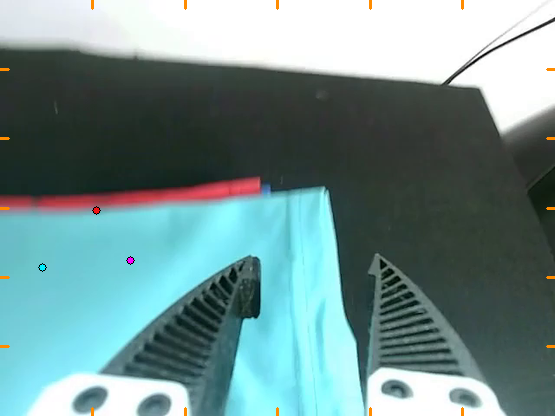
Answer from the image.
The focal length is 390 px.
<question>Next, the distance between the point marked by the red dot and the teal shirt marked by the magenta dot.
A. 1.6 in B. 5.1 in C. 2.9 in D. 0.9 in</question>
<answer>A</answer>
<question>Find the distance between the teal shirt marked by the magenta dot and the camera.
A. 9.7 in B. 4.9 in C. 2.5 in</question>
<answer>A</answer>
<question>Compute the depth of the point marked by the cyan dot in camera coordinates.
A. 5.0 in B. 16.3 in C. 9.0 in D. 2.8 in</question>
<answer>C</answer>
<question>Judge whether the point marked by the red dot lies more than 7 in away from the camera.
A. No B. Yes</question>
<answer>B</answer>
